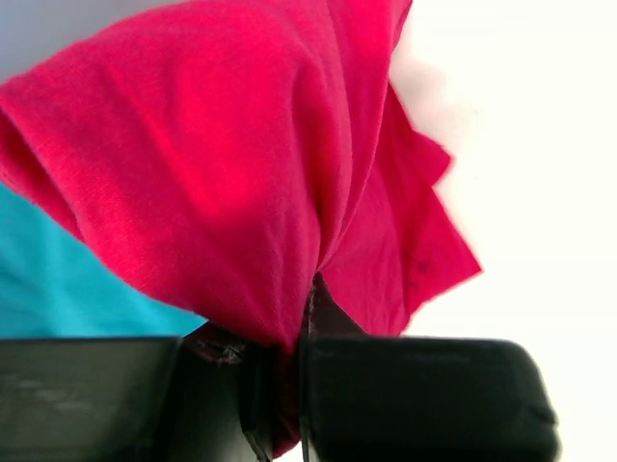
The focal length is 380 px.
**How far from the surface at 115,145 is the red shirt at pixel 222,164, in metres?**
approx. 0.023m

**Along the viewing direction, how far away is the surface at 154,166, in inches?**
approx. 3.3in

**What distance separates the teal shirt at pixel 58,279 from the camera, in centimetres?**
approx. 25.3cm

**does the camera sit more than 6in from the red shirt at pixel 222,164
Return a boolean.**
false

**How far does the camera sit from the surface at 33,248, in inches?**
approx. 10.0in

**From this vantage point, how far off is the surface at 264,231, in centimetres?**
approx. 8.5cm

